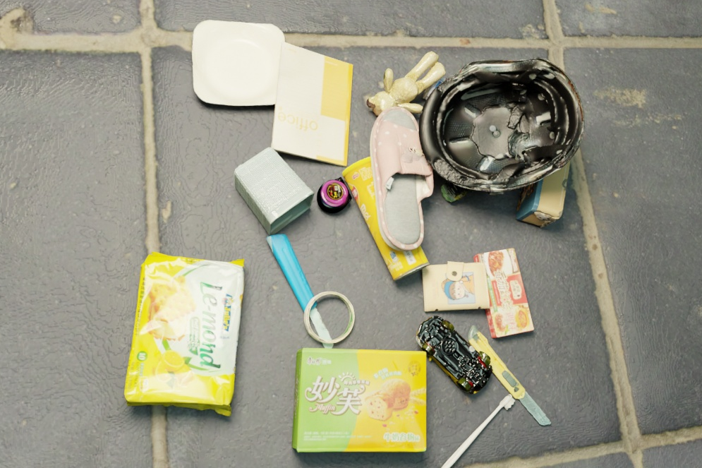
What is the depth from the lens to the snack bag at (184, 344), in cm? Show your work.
Edge pixels: (194, 258), (177, 406)
True size across the line of sight ≈ 23.1 cm
Size in the image = √((194 - 177)² + (406 - 258)²) = 149 px
Focal length ≈ 650 px
Distance from the camera = focal length × true size / size in the image = 650 × 23.1 / 149 = 100.8 cm
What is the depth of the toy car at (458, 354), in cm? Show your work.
Edge pixels: (420, 324), (487, 382)
True size across the line of sight ≈ 15.2 cm
Size in the image = √((487 - 420)² + (382 - 324)²) = 89 px
Distance from the camera = focal length × true size / size in the image = 650 × 15.2 / 89 = 111.0 cm
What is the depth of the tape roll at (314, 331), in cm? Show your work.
Edge pixels: (329, 291), (329, 344)
True size across the line of sight ≈ 8.9 cm
Size in the image = 344 - 291 = 53 px
Distance from the camera = focal length × true size / size in the image = 650 × 8.9 / 53 = 109.2 cm
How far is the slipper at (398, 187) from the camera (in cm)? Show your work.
Edge pixels: (395, 106), (411, 250)
True size across the line of sight ≈ 24.6 cm
Size in the image = √((411 - 395)² + (250 - 106)²) = 145 px
Distance from the camera = focal length × true size / size in the image = 650 × 24.6 / 145 = 110.3 cm
